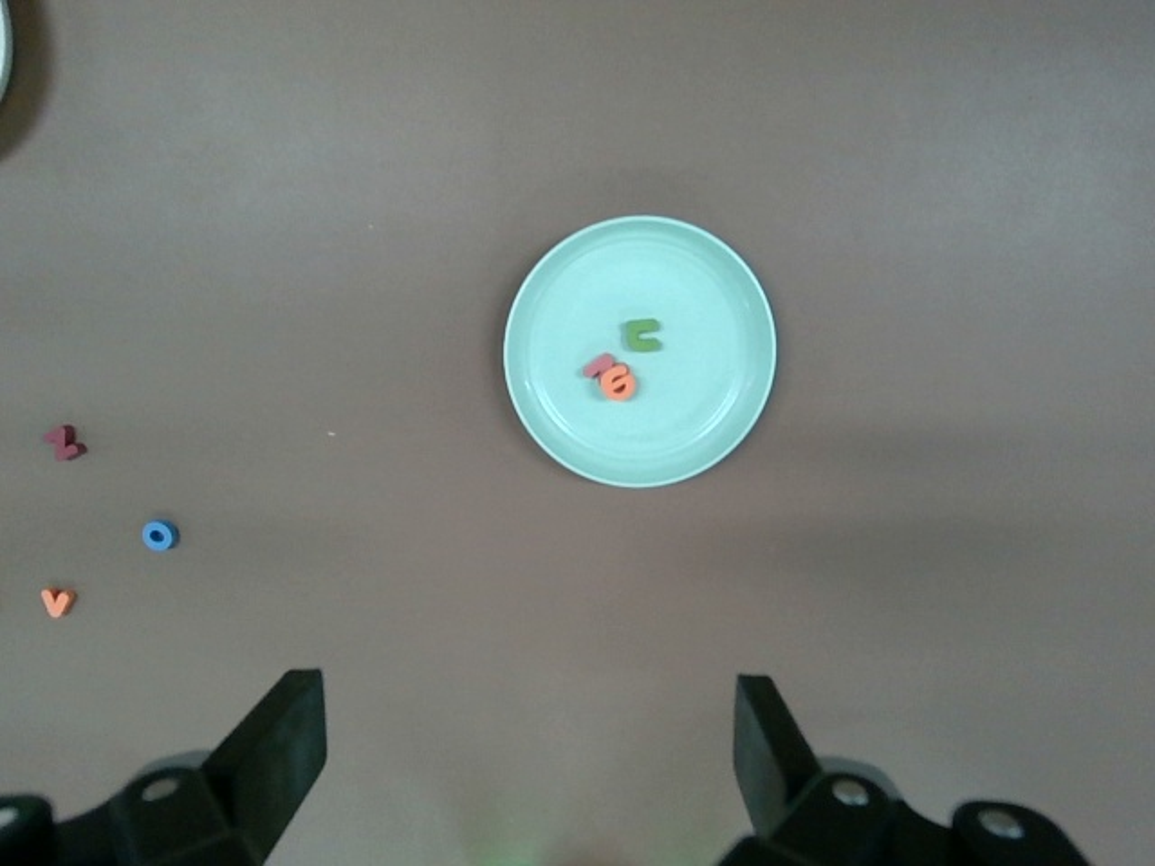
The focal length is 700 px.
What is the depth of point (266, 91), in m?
0.495
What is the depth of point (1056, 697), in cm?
59.3
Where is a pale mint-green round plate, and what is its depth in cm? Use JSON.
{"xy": [627, 269], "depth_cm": 51.4}
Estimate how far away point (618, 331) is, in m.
0.526
